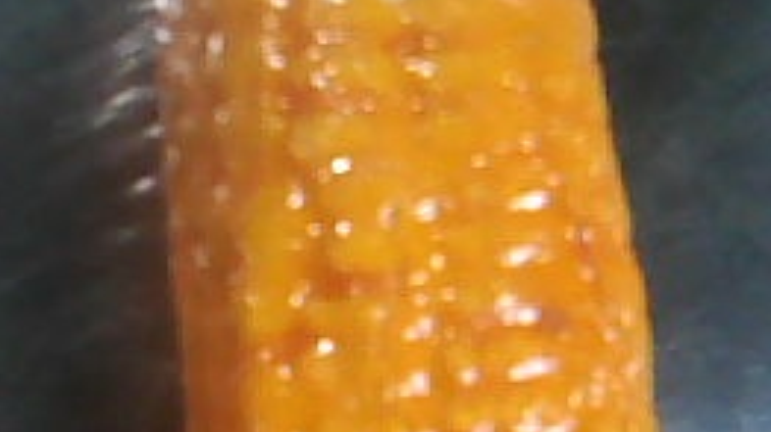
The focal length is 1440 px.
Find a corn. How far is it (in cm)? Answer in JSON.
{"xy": [410, 292], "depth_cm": 9.9}
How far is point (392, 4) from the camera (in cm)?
10.1
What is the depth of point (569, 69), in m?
0.11
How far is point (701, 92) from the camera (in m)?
0.15
